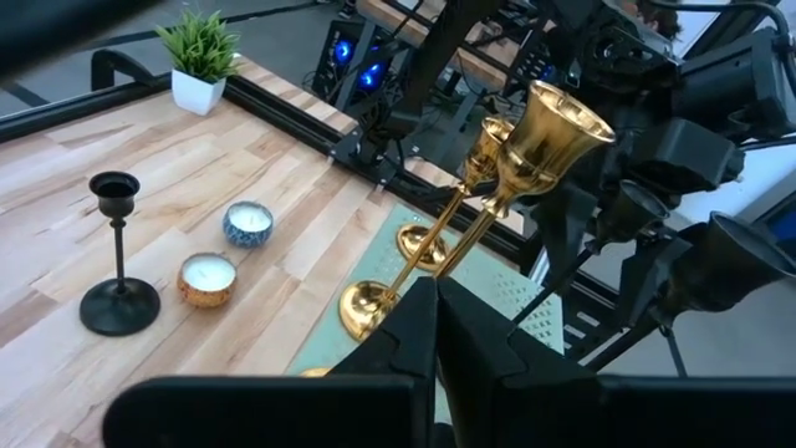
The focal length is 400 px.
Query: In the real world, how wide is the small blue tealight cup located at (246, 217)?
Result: 64 millimeters
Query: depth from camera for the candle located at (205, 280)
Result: 463 millimeters
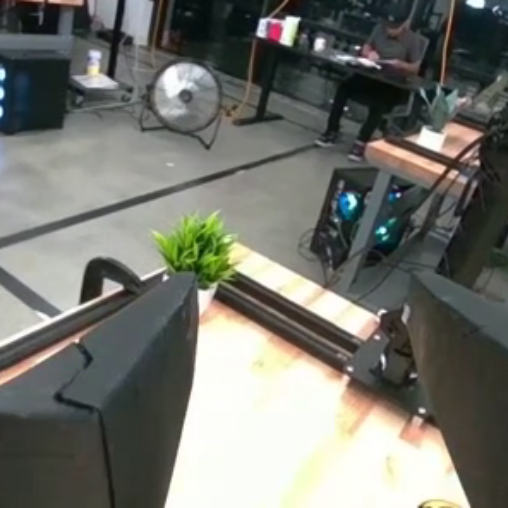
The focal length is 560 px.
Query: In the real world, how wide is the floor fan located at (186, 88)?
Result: 661 millimeters
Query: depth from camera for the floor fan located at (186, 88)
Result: 4738 millimeters
